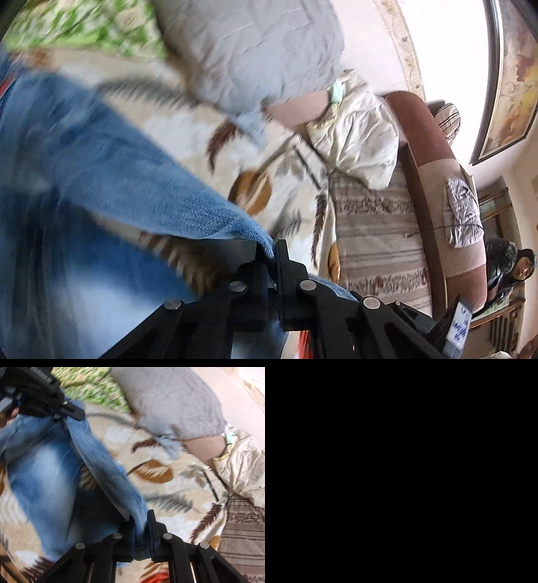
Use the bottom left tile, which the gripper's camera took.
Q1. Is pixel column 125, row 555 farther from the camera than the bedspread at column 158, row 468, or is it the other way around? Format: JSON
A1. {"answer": "bedspread at column 158, row 468"}

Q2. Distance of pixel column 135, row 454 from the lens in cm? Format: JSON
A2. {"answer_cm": 36.1}

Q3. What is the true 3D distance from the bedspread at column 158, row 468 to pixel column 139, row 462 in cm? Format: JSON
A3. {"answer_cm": 6.0}

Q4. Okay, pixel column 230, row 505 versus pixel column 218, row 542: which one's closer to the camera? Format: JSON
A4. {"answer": "pixel column 218, row 542"}

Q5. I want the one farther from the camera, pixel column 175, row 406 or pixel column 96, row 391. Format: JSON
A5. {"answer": "pixel column 96, row 391"}

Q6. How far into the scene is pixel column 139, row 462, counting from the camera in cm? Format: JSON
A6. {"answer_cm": 34.9}

